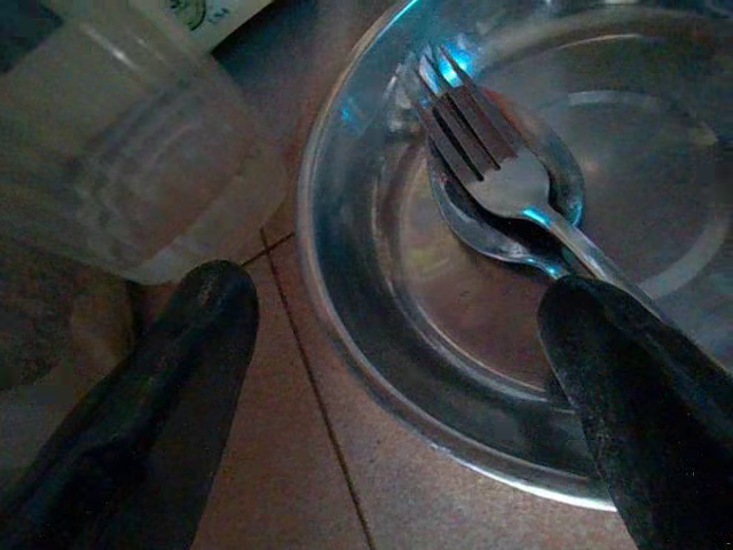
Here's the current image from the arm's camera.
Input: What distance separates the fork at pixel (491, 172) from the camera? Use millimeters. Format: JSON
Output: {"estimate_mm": 136}
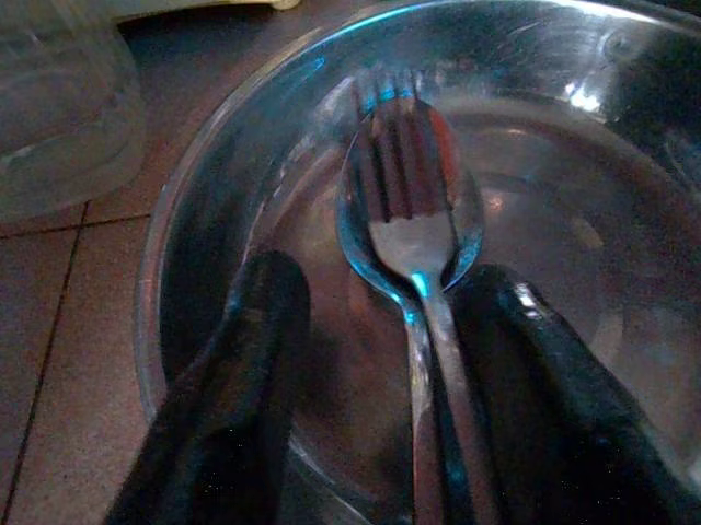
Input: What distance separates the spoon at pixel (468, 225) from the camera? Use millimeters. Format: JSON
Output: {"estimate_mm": 119}
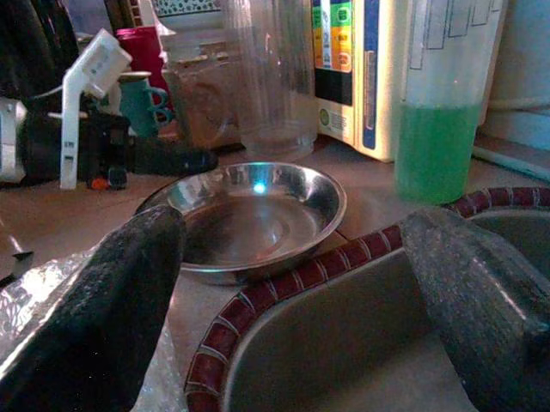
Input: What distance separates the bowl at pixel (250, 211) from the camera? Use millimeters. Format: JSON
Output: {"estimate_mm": 316}
